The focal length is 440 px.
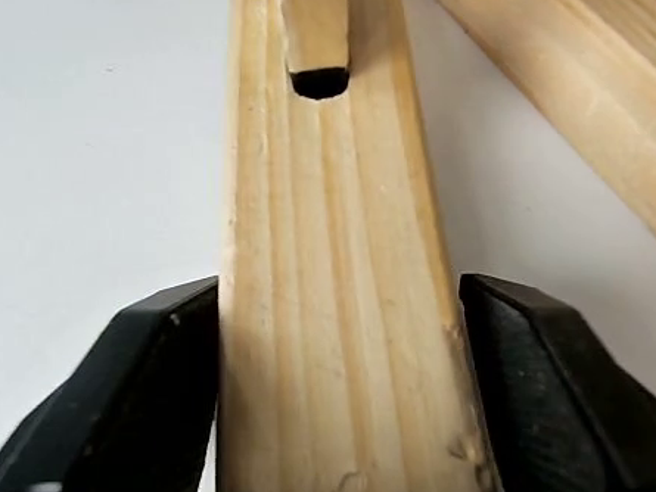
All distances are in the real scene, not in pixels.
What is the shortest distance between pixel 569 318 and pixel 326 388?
0.038 meters

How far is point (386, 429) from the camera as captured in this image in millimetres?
67

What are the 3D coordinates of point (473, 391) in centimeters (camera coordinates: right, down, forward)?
(2.4, 2.3, 7.1)

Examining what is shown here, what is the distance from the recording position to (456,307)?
7.7 cm

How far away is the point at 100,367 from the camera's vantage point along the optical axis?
2.38 inches

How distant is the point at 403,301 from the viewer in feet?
0.250

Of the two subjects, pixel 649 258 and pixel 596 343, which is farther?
pixel 649 258

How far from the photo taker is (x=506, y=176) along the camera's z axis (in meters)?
0.135

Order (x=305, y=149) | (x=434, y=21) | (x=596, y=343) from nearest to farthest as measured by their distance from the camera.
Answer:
(x=596, y=343) < (x=305, y=149) < (x=434, y=21)

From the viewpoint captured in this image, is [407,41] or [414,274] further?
[407,41]

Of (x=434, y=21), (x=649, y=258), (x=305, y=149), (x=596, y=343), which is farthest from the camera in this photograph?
(x=434, y=21)

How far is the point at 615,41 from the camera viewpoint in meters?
0.118

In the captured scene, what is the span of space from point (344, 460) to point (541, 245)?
0.288 ft

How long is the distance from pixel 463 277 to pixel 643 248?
0.224ft

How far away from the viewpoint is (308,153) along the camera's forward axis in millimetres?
90

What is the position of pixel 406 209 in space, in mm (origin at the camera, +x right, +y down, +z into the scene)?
(15, -7, 84)

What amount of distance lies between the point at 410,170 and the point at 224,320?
0.045 metres

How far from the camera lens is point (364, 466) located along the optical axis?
0.065m

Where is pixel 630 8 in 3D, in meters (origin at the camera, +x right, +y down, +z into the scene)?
(0.083, -0.065, 0.123)

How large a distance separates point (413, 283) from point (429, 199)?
1.8 centimetres

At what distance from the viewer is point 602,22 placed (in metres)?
0.121

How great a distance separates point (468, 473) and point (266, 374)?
34 millimetres

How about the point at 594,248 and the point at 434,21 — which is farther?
the point at 434,21
